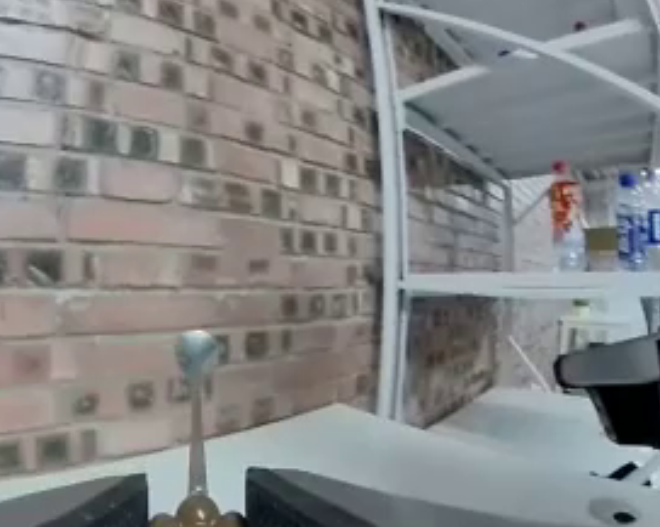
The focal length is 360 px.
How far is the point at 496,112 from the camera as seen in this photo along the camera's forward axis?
0.93m

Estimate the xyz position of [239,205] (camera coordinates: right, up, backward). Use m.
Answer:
(-0.141, 0.095, -0.571)

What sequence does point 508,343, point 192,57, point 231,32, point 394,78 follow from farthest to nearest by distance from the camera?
1. point 508,343
2. point 394,78
3. point 231,32
4. point 192,57

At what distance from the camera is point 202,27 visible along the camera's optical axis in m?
0.53

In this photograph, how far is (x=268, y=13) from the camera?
65.2 cm

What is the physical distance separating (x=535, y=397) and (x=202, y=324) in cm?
134.2

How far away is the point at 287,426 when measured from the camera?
60.1 centimetres

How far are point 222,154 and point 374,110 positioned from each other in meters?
0.48

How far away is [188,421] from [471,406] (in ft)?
3.48

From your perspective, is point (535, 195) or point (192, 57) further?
point (535, 195)

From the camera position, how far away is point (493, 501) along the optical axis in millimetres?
408

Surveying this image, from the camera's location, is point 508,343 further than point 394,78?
Yes

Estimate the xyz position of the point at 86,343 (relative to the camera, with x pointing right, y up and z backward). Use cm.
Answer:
(-29.3, -10.0, -37.4)

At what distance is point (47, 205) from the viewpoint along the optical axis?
345 mm

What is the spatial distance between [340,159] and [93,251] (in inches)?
21.20

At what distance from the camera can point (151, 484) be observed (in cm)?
36.0

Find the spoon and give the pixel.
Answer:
[197,418]

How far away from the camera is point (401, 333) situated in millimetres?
812
